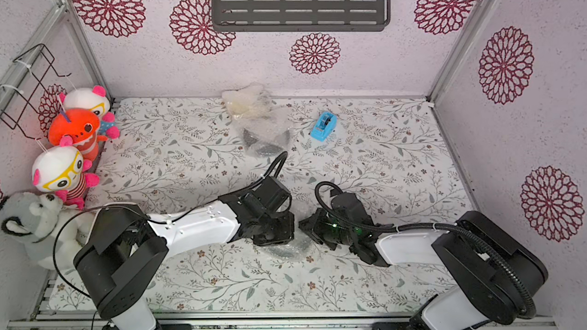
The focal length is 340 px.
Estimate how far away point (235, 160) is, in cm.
107.0
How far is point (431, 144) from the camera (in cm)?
111.7
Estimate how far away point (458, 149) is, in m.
1.16
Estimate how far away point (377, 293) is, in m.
0.82
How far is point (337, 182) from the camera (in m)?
1.03
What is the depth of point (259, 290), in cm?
83.2
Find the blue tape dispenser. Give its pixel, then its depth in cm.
(324, 126), 112.2 cm
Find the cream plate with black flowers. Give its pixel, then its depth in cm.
(254, 98), 118.1 cm
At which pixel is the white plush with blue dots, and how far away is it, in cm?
(108, 127), 106.8 cm
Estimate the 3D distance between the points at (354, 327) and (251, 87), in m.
0.79
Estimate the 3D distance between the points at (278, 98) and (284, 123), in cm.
19.2
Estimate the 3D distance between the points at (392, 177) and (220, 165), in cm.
52.5
